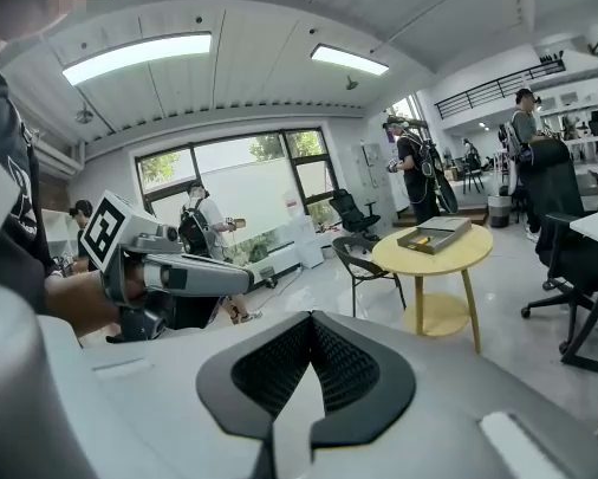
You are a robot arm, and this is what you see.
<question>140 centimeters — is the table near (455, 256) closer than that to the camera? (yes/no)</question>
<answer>yes</answer>
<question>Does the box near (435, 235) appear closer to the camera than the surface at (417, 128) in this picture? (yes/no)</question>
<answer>yes</answer>
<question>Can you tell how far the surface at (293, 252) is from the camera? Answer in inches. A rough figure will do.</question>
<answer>approx. 120 inches</answer>
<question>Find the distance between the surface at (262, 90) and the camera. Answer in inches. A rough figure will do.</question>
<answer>approx. 86 inches</answer>
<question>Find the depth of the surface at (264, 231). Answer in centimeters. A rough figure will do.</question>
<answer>approx. 320 centimeters</answer>
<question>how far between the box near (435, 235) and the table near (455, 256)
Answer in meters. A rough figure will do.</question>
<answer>approx. 0.24 meters</answer>
